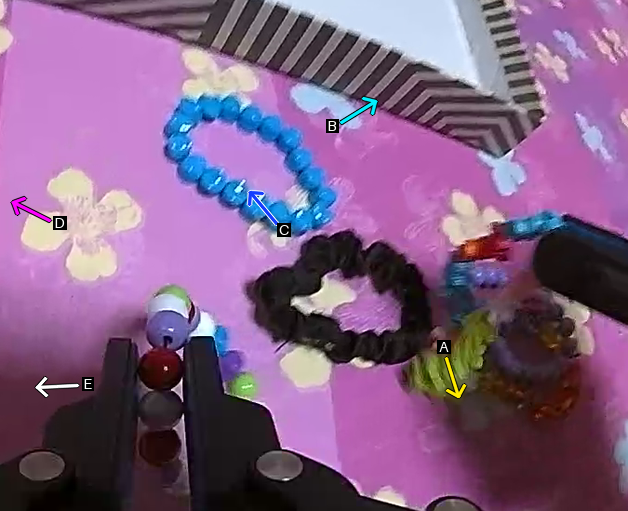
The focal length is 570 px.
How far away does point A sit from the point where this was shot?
22.8 centimeters.
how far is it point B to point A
14.0 centimeters.
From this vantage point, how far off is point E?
15.1 centimeters.
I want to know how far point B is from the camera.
27.1 centimeters.
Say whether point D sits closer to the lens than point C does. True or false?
True.
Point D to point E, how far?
6.3 centimeters.
